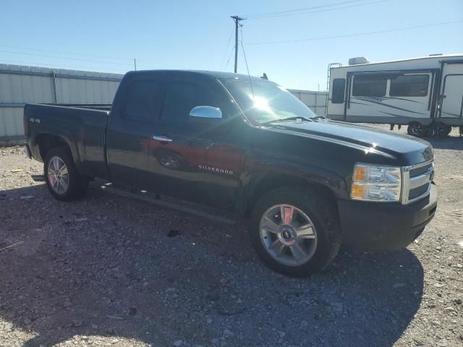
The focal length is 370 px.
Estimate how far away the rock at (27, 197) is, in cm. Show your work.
Edges: (20, 198), (34, 197)
True size ≈ 23.5 cm
Apparent size = √((34 - 20)² + (198 - 197)²) = 14 px
Distance = focal length × true size / apparent size = 370 × 23.5 / 14 = 621.1 cm
